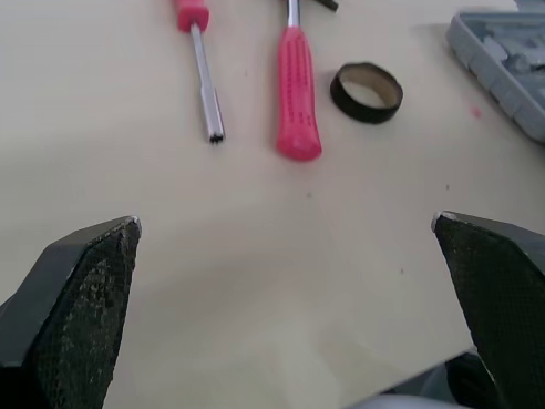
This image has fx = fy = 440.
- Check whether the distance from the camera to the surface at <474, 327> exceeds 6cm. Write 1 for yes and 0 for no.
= 1
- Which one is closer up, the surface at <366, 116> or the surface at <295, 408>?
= surface at <295, 408>
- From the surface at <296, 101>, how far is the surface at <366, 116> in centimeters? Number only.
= 4
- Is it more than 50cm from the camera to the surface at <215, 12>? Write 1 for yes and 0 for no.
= 0
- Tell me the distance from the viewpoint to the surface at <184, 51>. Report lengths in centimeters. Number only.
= 23
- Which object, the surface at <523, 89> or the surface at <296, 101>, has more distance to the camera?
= surface at <523, 89>
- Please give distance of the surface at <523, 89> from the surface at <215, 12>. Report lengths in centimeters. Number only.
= 21
